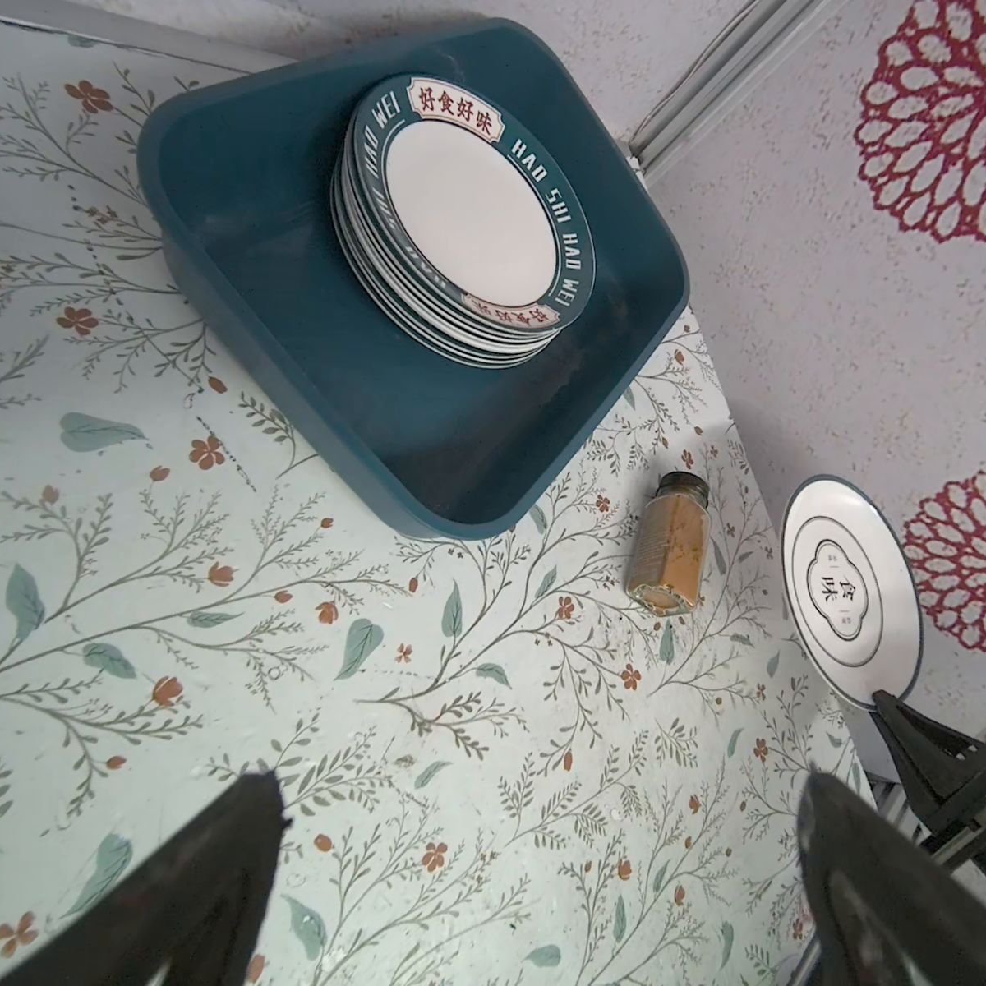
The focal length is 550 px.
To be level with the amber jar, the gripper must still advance 30.7 centimeters.
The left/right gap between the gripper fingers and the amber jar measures 11.1 centimeters right.
